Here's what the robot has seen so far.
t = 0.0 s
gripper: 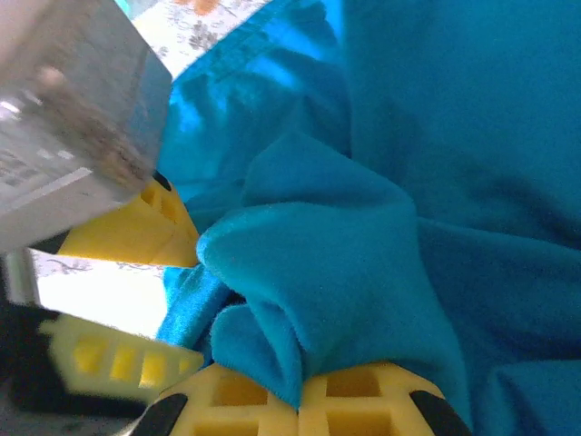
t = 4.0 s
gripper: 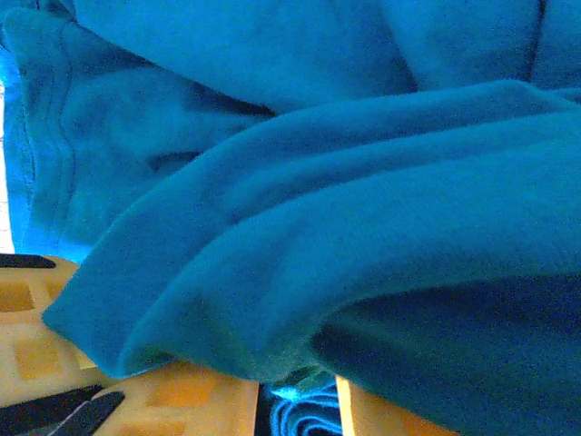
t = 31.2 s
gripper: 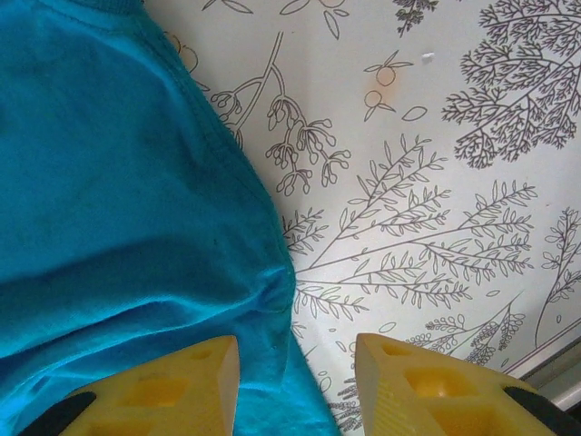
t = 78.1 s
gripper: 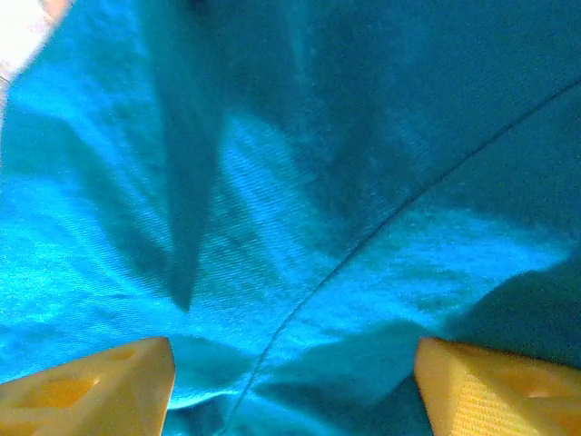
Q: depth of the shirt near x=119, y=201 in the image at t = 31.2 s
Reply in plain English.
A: It's 13.4 centimeters away.
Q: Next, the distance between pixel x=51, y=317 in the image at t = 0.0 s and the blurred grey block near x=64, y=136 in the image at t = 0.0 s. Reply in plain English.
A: Just about 5.7 centimeters.
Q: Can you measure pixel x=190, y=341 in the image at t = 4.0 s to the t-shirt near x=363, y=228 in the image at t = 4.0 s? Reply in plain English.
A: Around 3.8 centimeters, point to point.
